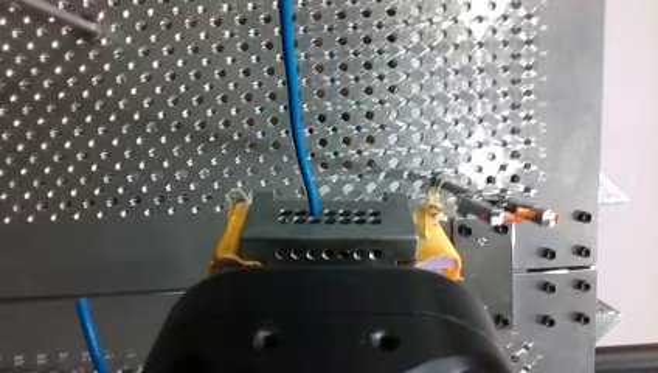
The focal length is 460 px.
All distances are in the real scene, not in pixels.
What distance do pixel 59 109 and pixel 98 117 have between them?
0.032 metres

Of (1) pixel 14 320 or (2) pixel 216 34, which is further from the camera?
(1) pixel 14 320

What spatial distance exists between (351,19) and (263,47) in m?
0.075

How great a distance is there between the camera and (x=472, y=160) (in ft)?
1.290

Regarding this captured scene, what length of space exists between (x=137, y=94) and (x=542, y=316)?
1.295 feet

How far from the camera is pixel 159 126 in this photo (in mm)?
387

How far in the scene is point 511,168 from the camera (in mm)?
394

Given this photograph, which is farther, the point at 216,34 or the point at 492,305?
the point at 492,305

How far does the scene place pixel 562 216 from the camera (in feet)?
1.309

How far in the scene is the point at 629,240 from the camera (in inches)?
16.69

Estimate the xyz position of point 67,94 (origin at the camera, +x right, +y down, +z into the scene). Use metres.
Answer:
(-0.214, -0.081, 0.385)

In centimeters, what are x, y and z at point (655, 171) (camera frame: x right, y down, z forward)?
(28.5, -1.8, 40.4)

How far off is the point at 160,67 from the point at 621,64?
1.257 ft

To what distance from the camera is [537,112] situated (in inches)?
15.30

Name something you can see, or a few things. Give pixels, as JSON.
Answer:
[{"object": "dark grey connector", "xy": [325, 226]}, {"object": "blue cable", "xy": [294, 101]}]

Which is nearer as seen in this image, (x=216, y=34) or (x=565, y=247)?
(x=216, y=34)

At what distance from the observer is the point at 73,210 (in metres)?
0.396

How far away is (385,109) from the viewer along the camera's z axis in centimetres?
38.7
